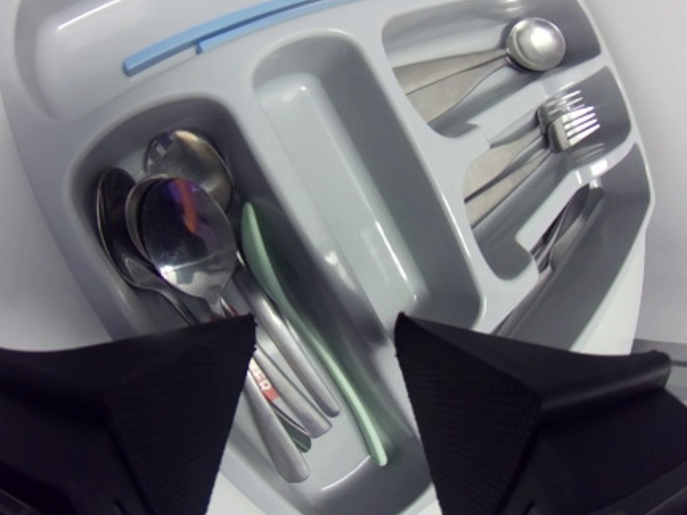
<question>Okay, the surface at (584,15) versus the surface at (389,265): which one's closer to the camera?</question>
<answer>surface at (389,265)</answer>
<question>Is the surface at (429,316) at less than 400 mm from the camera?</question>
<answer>Yep</answer>
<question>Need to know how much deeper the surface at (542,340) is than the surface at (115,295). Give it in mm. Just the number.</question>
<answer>89</answer>
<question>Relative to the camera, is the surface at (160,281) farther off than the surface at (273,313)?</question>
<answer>Nope</answer>
